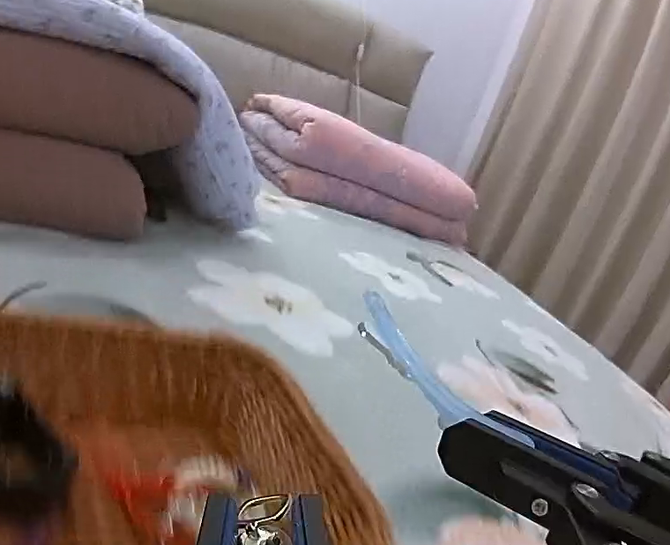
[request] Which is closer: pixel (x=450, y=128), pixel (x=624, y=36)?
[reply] pixel (x=624, y=36)
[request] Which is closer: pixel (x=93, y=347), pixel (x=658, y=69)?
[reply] pixel (x=93, y=347)
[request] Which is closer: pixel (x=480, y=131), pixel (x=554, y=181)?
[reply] pixel (x=554, y=181)
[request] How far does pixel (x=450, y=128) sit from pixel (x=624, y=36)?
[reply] around 2.9 feet
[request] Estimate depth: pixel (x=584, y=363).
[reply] around 3.3 feet
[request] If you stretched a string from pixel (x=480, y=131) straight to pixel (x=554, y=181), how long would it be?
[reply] around 1.7 feet
